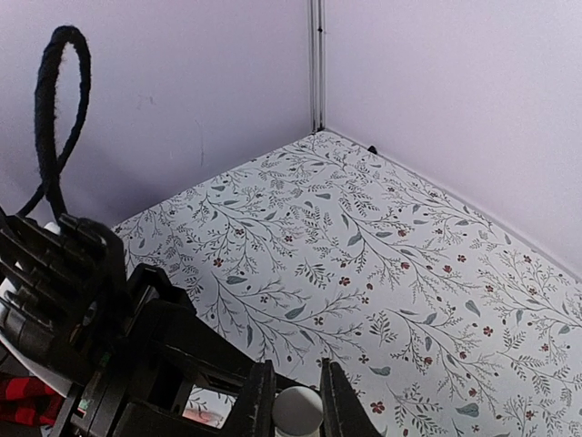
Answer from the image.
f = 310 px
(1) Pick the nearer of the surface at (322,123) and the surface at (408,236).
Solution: The surface at (408,236).
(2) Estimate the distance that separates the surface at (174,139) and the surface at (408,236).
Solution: 531 mm.
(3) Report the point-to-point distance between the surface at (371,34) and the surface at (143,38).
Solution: 484 mm.
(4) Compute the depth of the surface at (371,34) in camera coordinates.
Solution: 599 mm.
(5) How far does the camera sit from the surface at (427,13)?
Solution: 470 mm.
